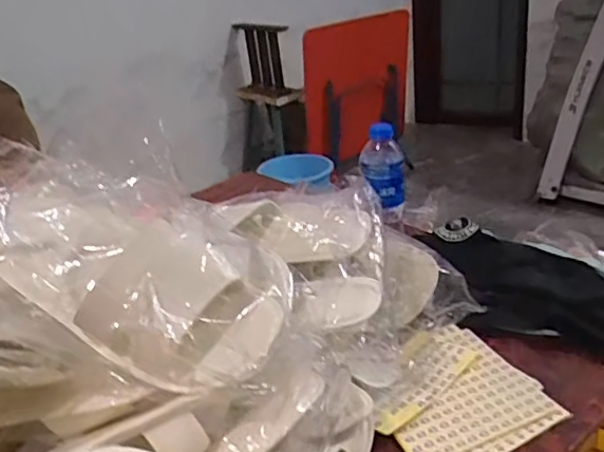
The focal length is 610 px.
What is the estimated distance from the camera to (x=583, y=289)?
0.772 metres

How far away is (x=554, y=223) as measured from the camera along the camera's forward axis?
2.604 metres

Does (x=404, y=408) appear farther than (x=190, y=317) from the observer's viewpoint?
Yes

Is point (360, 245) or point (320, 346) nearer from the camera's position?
point (320, 346)

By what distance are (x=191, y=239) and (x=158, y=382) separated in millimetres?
120

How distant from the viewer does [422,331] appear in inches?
30.11

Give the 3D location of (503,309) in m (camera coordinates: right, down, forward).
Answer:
(0.255, 0.106, 0.770)

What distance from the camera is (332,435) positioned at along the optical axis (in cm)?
56.6

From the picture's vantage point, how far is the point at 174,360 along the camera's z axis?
1.471 feet

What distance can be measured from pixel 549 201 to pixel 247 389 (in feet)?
8.202

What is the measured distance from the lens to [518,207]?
255.0cm

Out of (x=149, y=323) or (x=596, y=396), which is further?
(x=596, y=396)

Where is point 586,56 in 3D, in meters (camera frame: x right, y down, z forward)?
(1.057, -0.629, 2.255)

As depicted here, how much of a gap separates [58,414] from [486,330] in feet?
1.666

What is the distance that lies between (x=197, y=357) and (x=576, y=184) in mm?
2464

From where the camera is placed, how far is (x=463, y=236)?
0.899m

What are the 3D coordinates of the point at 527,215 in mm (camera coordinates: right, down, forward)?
(964, -43, 2596)

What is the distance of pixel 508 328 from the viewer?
2.514 feet

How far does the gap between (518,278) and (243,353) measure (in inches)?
18.76

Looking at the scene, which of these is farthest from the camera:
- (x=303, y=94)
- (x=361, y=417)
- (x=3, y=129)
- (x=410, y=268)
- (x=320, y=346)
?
(x=303, y=94)

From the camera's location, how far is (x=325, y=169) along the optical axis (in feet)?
8.342

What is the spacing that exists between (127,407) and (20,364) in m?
0.092

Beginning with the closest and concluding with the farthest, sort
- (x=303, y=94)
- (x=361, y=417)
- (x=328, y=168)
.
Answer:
(x=361, y=417)
(x=328, y=168)
(x=303, y=94)
